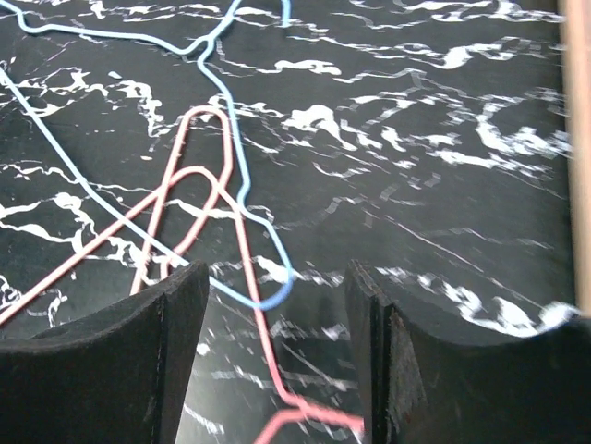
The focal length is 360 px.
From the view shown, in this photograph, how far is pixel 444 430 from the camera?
66mm

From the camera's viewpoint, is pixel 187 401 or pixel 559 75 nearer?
pixel 187 401

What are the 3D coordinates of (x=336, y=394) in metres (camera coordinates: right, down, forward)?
(0.025, 0.102, 0.220)

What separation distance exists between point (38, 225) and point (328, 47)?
0.880 ft

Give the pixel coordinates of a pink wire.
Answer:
[247,259]

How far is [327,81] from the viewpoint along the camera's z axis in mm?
301

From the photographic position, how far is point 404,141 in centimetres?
28.1

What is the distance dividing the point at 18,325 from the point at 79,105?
0.17m

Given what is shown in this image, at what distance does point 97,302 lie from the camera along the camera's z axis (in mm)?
238

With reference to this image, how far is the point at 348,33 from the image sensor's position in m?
0.32

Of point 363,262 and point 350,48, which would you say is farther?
point 350,48

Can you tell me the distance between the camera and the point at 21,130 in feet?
0.93

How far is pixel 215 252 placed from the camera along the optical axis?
9.86 inches

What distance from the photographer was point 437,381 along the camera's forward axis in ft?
0.20

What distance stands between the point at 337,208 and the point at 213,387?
143mm

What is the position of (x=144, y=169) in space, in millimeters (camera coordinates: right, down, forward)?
(-114, -42, 272)

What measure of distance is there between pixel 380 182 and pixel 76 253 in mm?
222

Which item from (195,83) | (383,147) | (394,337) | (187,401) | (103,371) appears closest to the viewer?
(103,371)
